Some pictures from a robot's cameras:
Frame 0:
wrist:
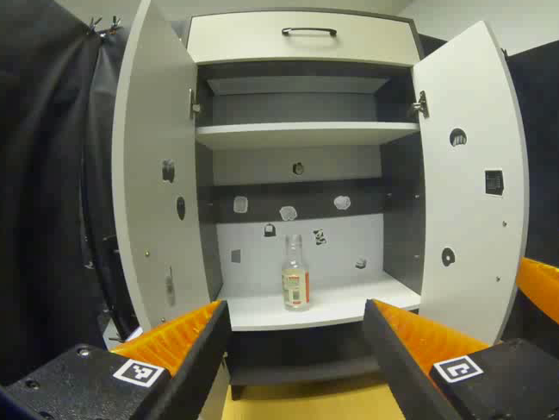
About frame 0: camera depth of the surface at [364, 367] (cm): 56.6
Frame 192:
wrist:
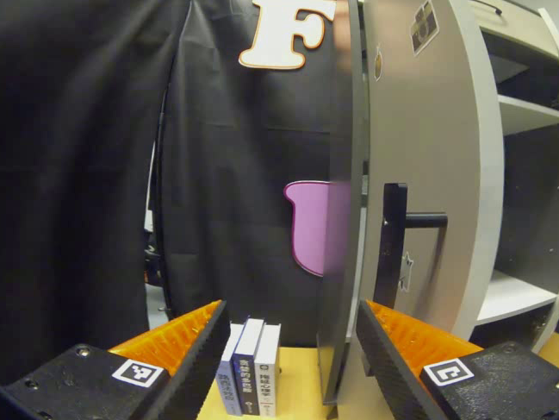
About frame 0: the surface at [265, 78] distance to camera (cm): 59.7
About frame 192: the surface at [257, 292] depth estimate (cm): 76.4
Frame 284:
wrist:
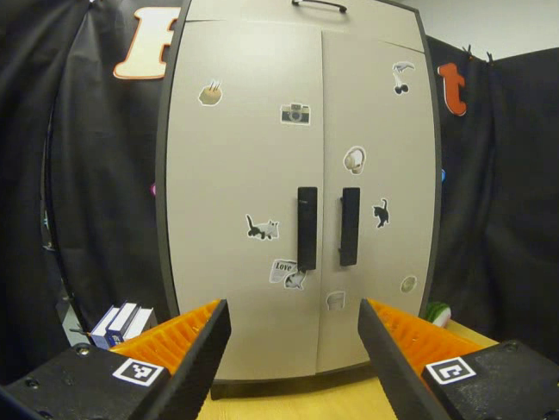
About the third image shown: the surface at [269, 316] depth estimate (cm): 45.8
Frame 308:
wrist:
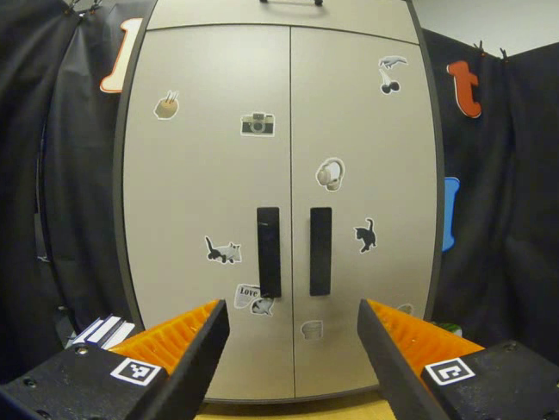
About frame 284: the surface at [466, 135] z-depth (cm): 94.2
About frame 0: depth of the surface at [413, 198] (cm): 59.1
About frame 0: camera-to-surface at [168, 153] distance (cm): 35.3
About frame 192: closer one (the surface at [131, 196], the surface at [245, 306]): surface at [131, 196]
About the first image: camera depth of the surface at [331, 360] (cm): 62.0
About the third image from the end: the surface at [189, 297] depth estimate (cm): 70.1
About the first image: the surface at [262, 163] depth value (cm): 74.9
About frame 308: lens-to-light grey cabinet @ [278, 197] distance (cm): 38.3
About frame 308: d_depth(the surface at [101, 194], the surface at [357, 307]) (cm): 22.7
